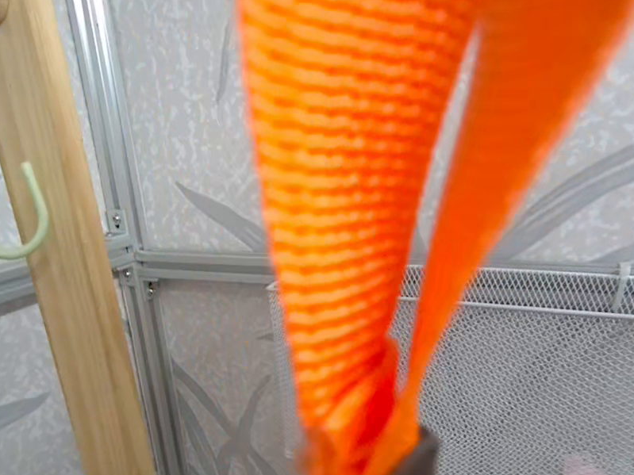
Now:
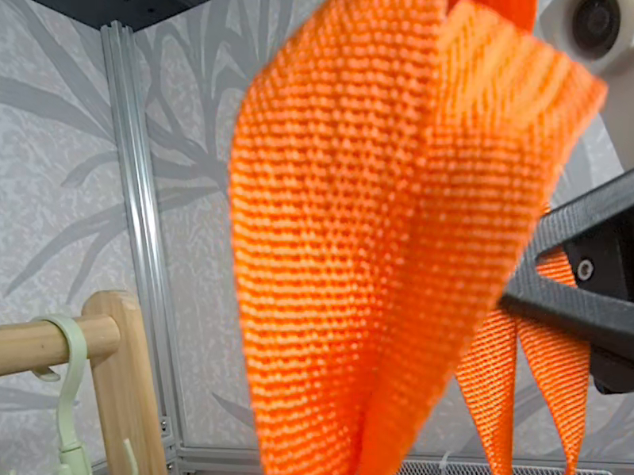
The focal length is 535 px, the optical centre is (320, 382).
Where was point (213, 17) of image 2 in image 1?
out of view
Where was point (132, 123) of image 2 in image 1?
out of view
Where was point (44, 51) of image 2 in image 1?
out of view
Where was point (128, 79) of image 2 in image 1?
out of view
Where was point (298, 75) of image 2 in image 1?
out of view
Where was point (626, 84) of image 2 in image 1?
out of view
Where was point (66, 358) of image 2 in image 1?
out of view
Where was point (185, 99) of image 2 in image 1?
out of view
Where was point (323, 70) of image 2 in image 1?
out of view
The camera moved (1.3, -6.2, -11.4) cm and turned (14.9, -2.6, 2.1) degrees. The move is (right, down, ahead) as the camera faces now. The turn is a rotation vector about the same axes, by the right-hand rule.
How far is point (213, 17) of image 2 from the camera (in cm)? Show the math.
In image 1: out of view, so can't triangulate
Estimated depth: about 69.5 cm
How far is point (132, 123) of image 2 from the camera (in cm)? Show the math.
In image 1: out of view, so can't triangulate
Estimated depth: about 75.7 cm
